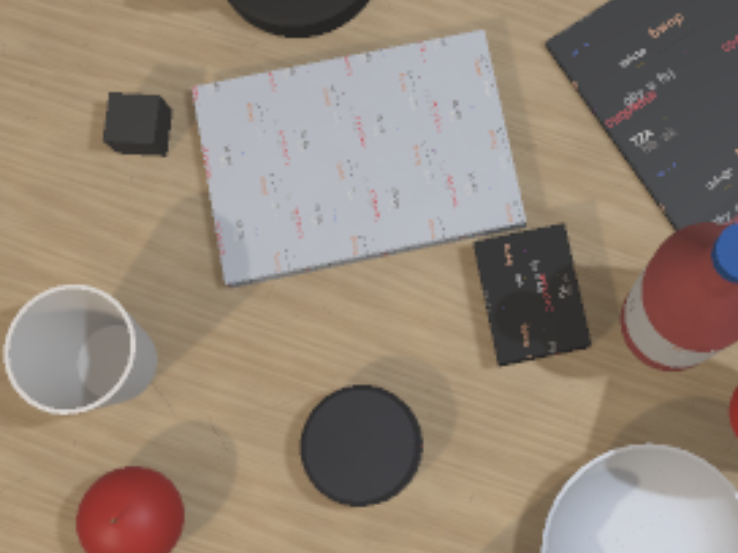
Work out how far the block at (137, 123) is from the camera's viewpoint. Answer in cm. Tell me briefly.

Estimated at 95.7 centimetres.

I'd like to know the distance between the block at (137, 123) and pixel (573, 321). Answer in cm. Tell me briefly.

They're about 35.2 centimetres apart.

Checking: how far is pixel (297, 337) from my camera right now? Answer in cm. Tell me briefly.

95.8 centimetres from the camera.

How far does the camera sit from pixel (573, 321)? Answer in cm. Tell me briefly.

About 90.8 centimetres.

Depth reading at pixel (598, 359)? Answer in cm. Tell me briefly.

The camera is 93.1 centimetres from pixel (598, 359).

If I'm looking through this camera, how far away is pixel (383, 220)? Answer in cm. Tell me briefly.

That's 94.4 centimetres.

